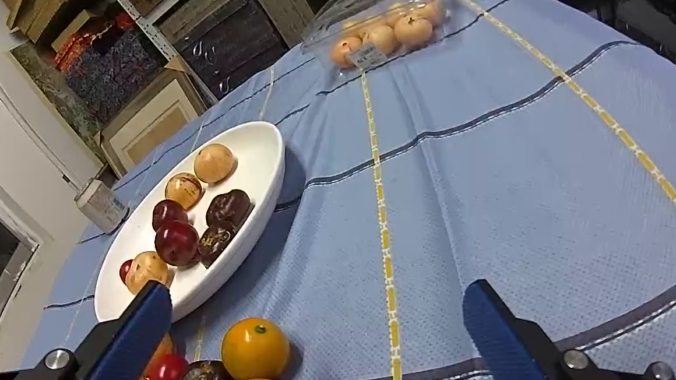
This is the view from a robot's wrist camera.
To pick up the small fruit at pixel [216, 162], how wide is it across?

1.8 inches.

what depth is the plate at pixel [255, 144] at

14.8 inches.

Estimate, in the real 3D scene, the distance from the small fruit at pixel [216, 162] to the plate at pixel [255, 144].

1.9 inches.

